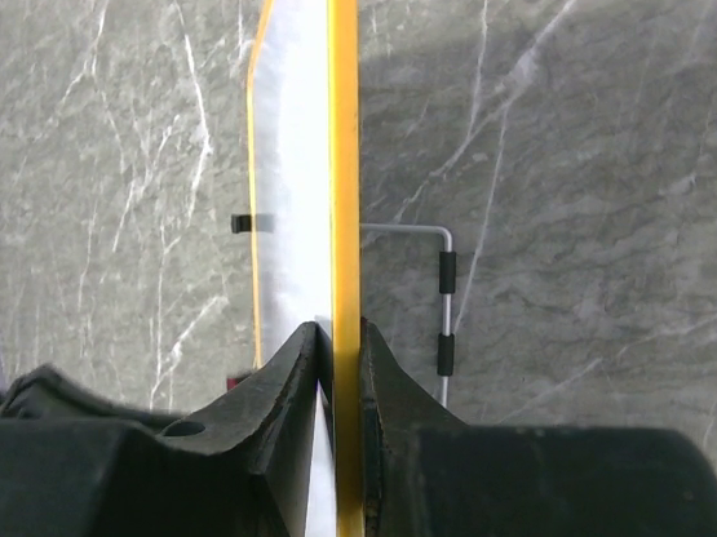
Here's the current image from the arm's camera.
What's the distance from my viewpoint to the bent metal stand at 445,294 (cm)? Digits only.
32.3
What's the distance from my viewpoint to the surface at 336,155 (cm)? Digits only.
10.8
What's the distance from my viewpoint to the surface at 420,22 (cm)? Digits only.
31.5
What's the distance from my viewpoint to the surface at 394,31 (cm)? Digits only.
32.5
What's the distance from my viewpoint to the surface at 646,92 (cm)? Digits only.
25.4
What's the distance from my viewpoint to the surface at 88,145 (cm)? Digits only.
52.2
